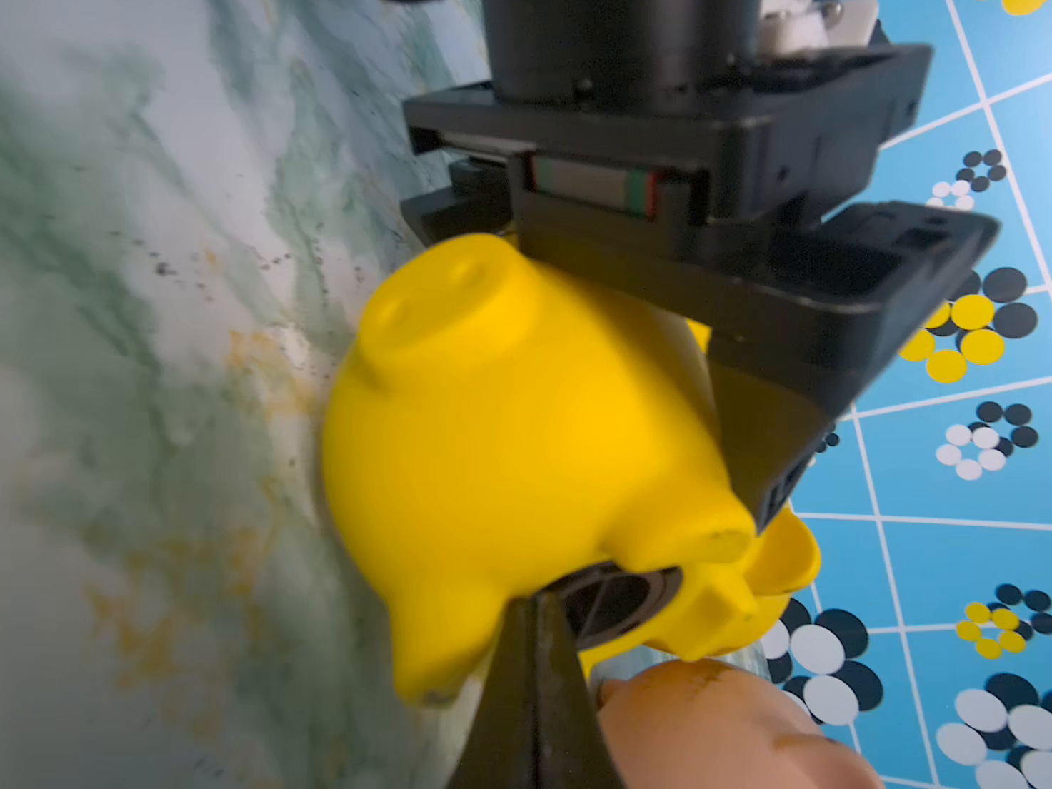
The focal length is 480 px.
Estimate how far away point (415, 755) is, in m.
0.140
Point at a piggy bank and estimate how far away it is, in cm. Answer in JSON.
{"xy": [526, 469], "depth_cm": 8.1}
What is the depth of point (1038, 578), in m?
0.473
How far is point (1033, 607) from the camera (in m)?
0.478
